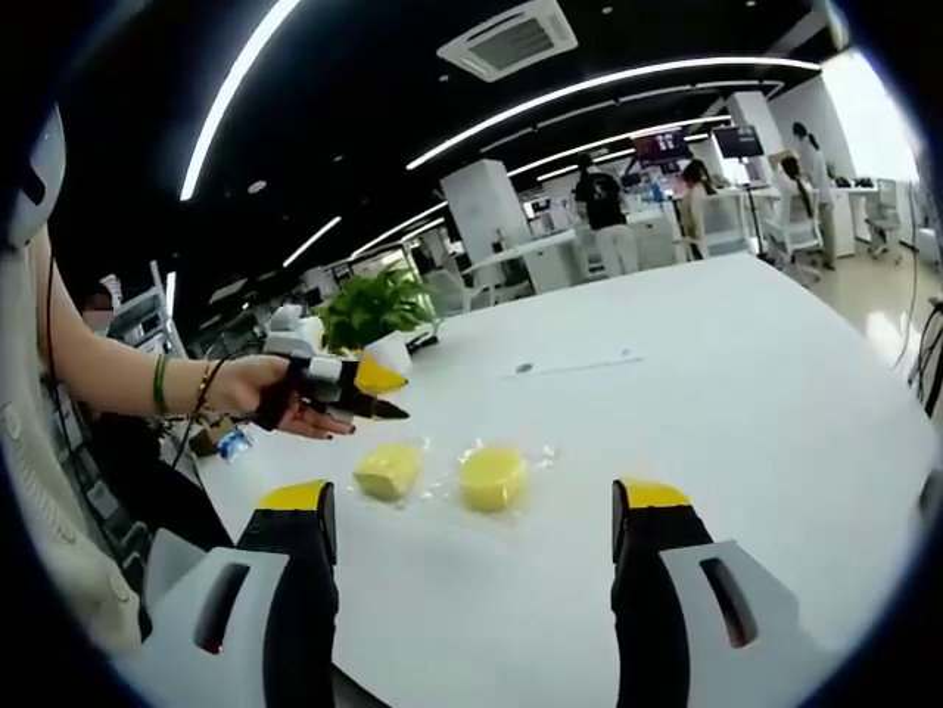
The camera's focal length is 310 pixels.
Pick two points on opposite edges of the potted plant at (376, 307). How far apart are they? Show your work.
Real size: about 25.4 cm
Edge pixels: (363, 350), (389, 267)
Size in pixels = sqrt((389 - 363)^2 + (350 - 267)^2) = 87 px
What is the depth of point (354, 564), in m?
0.30
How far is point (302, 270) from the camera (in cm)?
556.2
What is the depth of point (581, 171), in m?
2.42
